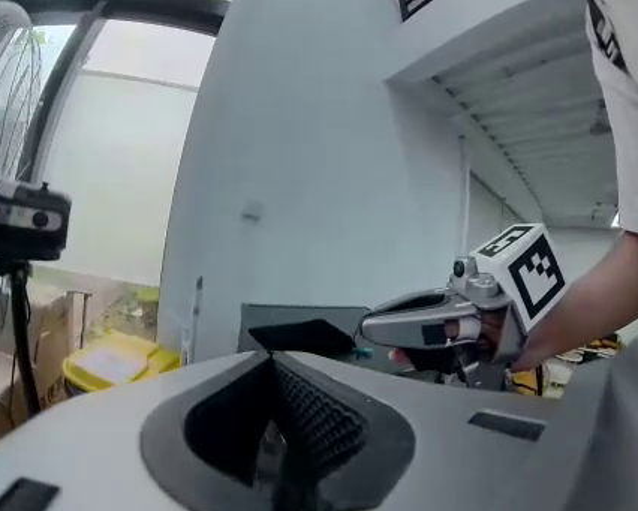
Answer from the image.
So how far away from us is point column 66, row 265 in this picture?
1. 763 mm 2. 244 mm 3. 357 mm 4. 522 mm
1
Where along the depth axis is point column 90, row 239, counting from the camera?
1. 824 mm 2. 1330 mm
1
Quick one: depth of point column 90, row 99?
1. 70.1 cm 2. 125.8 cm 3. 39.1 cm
1
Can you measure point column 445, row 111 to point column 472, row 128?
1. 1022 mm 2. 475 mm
2
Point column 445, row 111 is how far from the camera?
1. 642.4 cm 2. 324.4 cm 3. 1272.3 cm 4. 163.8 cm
4
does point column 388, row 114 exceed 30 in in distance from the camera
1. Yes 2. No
1
